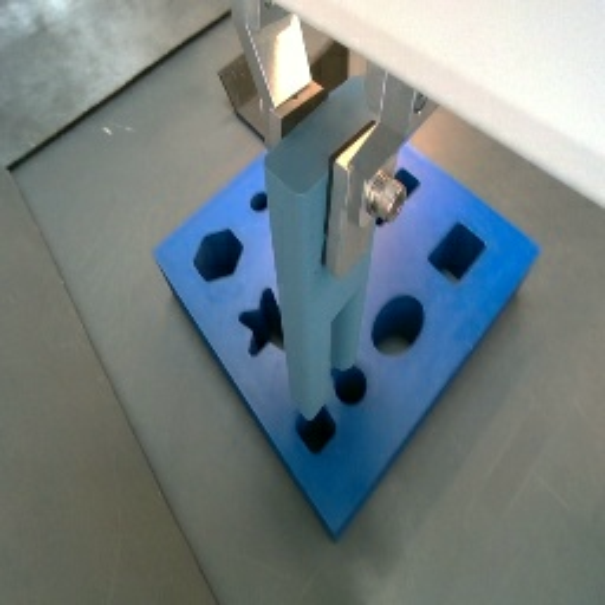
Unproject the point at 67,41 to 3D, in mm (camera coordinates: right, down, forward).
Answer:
(-293, -255, 471)

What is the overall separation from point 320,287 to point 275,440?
0.120 m

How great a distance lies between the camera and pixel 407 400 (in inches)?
9.97

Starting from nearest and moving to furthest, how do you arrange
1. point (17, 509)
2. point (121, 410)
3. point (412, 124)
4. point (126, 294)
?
point (412, 124) → point (17, 509) → point (121, 410) → point (126, 294)

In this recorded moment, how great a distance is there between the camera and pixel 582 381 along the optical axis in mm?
297

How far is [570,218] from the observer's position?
36.2 centimetres

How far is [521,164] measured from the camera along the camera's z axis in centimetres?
39.5

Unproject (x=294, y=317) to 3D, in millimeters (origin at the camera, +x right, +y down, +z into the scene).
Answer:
(-1, 4, 172)

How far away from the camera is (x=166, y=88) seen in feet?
1.660

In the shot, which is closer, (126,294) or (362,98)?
(362,98)

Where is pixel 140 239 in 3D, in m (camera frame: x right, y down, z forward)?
(-0.168, -0.053, 0.400)

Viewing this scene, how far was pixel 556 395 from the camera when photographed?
0.294 meters

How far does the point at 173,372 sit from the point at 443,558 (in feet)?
0.796

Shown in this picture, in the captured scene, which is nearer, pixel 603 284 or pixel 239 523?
pixel 239 523

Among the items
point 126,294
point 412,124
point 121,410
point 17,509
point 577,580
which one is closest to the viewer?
point 412,124

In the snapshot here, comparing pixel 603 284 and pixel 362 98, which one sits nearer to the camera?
pixel 362 98

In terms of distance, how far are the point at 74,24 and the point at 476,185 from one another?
51.3 cm

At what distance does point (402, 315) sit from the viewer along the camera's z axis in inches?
11.91

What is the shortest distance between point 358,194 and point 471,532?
9.18 inches

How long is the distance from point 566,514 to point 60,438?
365mm

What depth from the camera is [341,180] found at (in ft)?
0.383

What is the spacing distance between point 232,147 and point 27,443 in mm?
308

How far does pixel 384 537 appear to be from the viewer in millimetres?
266
